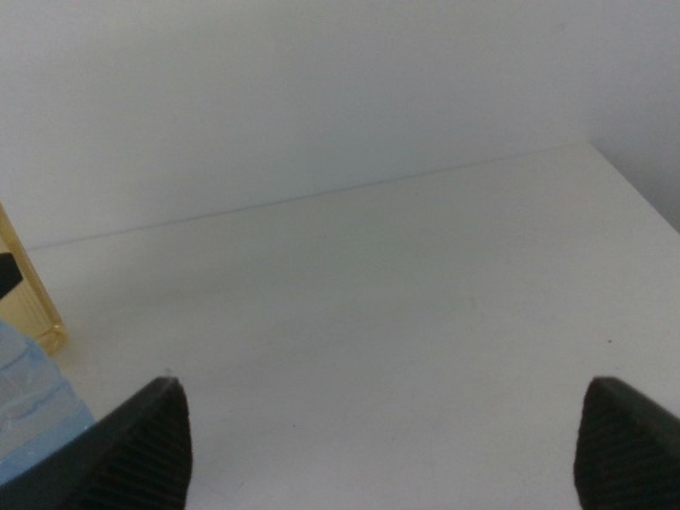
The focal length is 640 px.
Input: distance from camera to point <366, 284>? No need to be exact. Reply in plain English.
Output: Looks like 48 centimetres.
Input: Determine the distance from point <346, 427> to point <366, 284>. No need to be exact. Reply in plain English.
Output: About 15 centimetres apart.
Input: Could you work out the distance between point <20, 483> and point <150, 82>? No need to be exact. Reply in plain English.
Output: Roughly 56 centimetres in a straight line.
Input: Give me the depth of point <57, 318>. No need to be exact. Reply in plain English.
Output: Approximately 49 centimetres.
